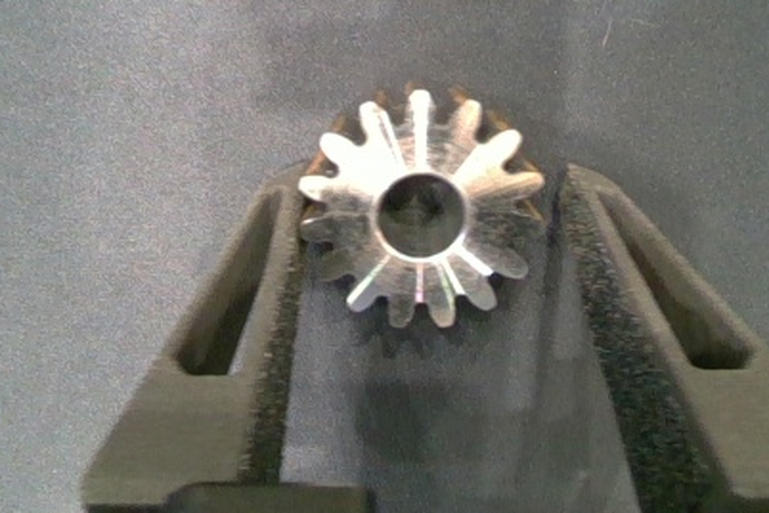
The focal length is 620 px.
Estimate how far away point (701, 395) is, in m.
0.07
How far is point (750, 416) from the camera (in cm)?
7.0
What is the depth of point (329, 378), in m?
0.14
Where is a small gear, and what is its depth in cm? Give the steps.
Position in the image: (421, 213)
Endpoints: (312, 207), (534, 207)
Apparent size = 534 - 312 = 222 px
Actual size ≈ 3.9 cm
Distance from the camera = focal length · actual size / apparent size = 620 · 3.9 / 222 = 10.9 cm
